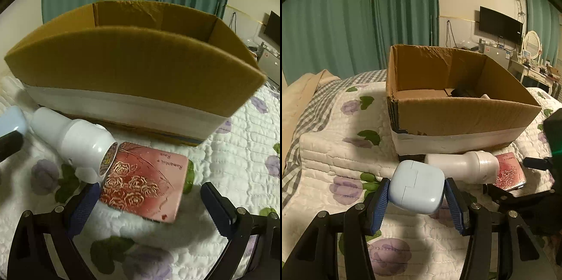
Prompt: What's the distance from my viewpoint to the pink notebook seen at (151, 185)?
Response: From the lens, the pink notebook seen at (151, 185) is about 4.3 in away.

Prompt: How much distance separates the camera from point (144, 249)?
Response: The distance between the lens and point (144, 249) is 3.3 in.

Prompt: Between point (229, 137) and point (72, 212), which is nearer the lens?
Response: Comparing how far point (72, 212) and point (229, 137) are from the camera, the nearer is point (72, 212).

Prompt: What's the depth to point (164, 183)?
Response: The distance from the camera to point (164, 183) is 4.3 in.

